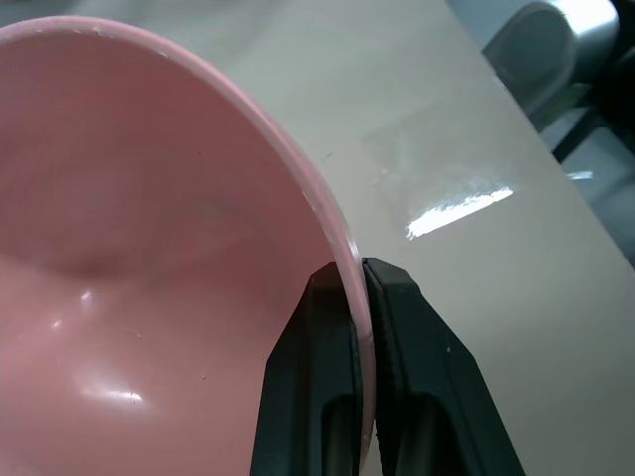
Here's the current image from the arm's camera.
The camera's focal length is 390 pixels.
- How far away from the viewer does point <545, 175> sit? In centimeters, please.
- 16.1 centimeters
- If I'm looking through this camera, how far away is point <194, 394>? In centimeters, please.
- 12.8 centimeters
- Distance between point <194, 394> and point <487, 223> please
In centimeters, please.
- 12.8 centimeters
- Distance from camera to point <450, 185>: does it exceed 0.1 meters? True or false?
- True
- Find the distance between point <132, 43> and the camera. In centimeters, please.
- 6.5 centimeters
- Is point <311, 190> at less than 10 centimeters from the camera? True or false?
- True
